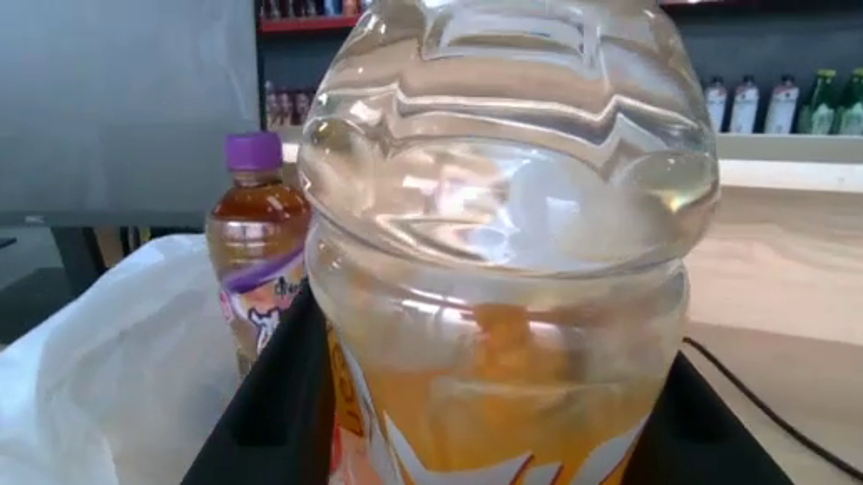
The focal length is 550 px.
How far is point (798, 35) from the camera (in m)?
1.552
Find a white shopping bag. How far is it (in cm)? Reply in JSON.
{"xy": [86, 412], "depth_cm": 30.6}
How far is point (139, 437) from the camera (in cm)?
36.0
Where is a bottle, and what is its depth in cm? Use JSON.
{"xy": [261, 214], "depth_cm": 29.0}
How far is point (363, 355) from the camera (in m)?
0.087
